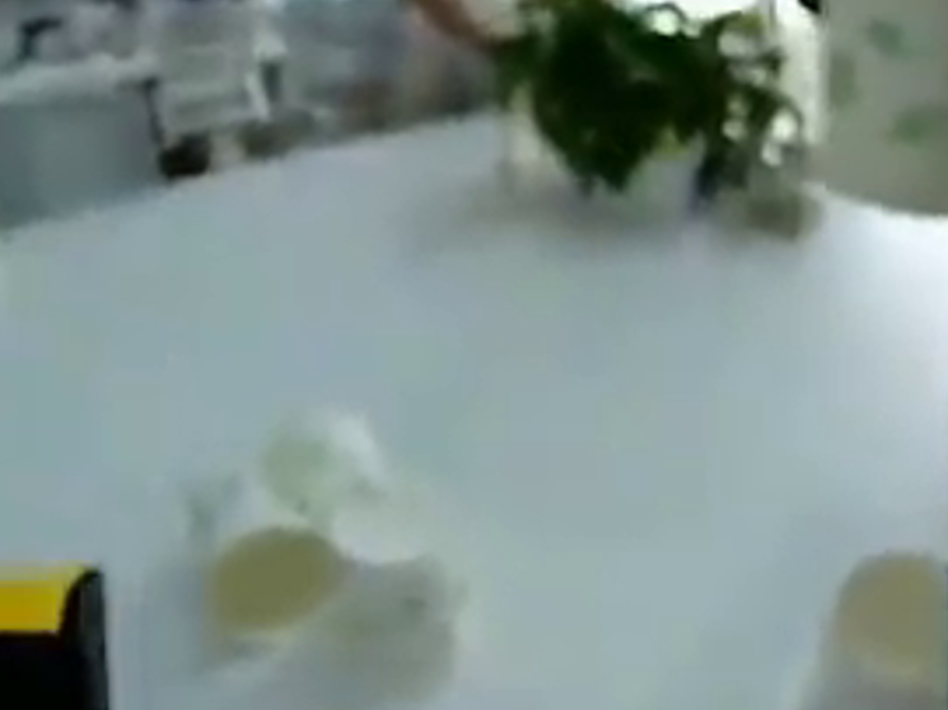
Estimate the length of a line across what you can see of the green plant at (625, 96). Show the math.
Physical size: about 35.8 cm
Edges: (503, 89), (793, 106)
Apparent size = sqrt((793 - 503)^2 + (106 - 89)^2) = 290 px
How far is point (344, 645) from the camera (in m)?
0.327
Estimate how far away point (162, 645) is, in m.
0.309
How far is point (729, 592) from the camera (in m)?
0.362
